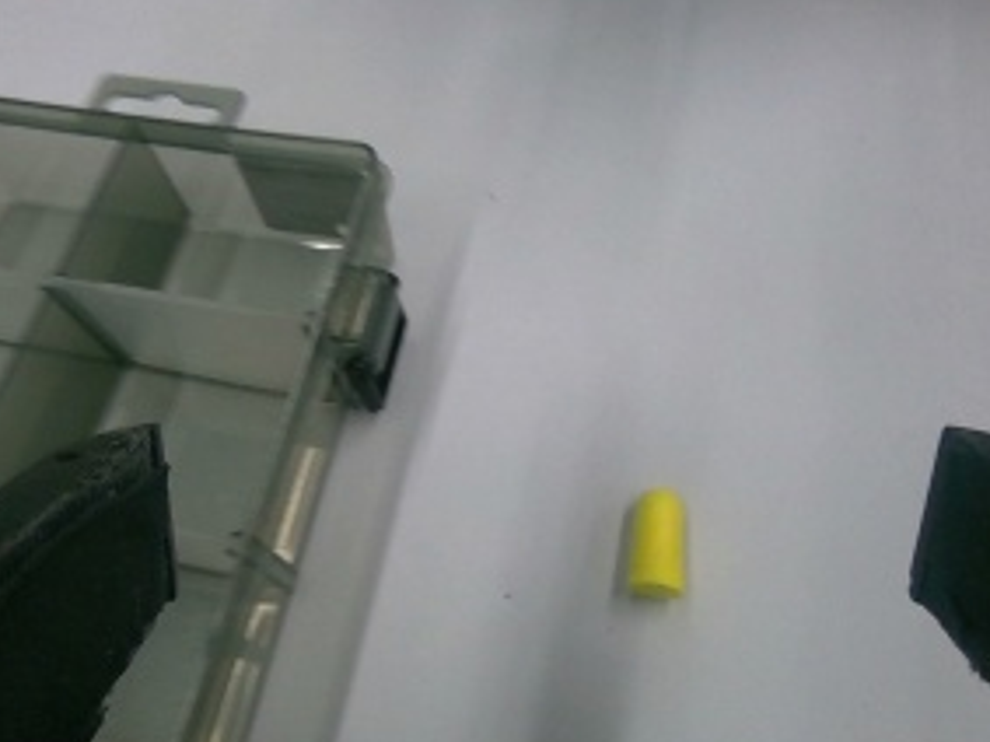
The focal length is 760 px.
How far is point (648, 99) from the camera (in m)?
0.238
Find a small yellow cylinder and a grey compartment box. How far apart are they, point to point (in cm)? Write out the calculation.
Small yellow cylinder: at (652, 547), depth: about 17.1 cm
Grey compartment box: at (89, 334), depth: about 18.7 cm
Gap in the image plane: about 14.4 cm
Depth gap = 18.7 - 17.1 = 1.6 cm
Distance = sqrt(gap in the image plane^2 + depth gap^2) = sqrt(14.4^2 + 1.6^2) = 14.5 cm
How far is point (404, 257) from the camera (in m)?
0.219
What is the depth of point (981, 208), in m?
0.216
